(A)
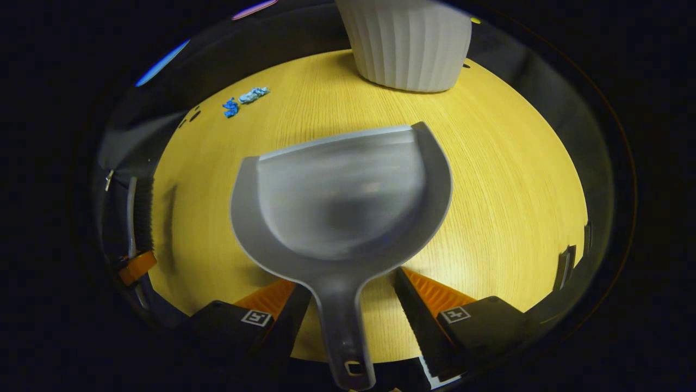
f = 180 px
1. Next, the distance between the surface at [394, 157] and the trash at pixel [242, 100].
Around 323 millimetres
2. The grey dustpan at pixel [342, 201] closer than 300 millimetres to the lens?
Yes
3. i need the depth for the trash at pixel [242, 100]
Around 243 millimetres
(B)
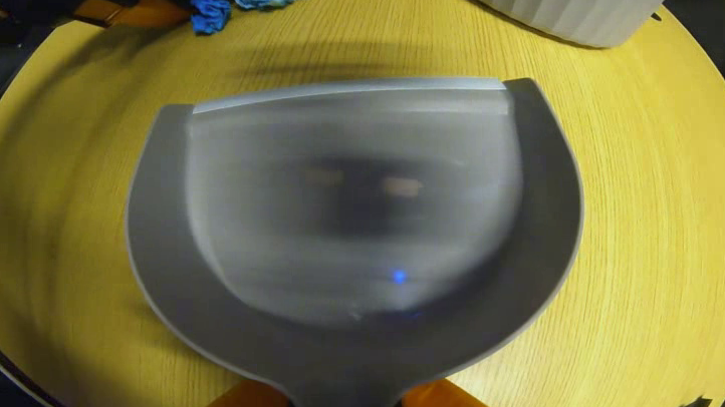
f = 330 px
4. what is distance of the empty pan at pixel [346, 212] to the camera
Around 153 millimetres
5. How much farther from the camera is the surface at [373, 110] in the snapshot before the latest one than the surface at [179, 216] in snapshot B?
47 millimetres
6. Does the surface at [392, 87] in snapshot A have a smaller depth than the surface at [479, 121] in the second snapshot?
No
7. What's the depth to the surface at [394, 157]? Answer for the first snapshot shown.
Around 160 millimetres
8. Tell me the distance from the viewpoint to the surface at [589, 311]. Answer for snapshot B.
Around 128 millimetres
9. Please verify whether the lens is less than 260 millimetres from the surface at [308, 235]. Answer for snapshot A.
Yes
